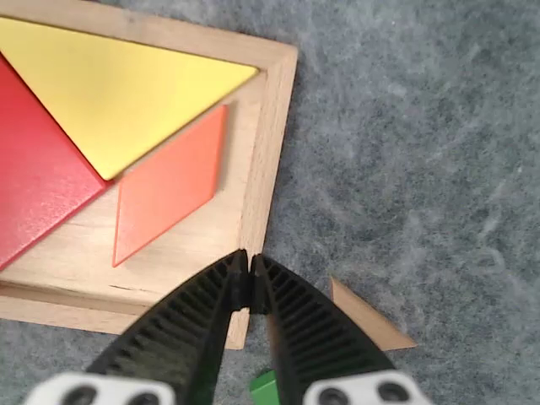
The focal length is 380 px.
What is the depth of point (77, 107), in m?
0.14
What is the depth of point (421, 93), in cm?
15.4
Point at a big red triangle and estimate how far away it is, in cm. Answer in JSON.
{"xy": [34, 177], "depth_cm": 14.8}
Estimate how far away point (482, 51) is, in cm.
15.2
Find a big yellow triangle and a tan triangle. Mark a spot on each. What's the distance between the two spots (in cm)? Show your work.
Big yellow triangle: pixel (119, 94), depth ~ 14.5 cm
Tan triangle: pixel (367, 321), depth ~ 16.4 cm
Gap in the image plane ~ 13.5 cm
Depth gap = 16.4 - 14.5 = 1.9 cm
Total distance = sqrt(gap in the image plane**2 + depth gap**2) = sqrt(13.5**2 + 1.9**2) = 13.6 cm
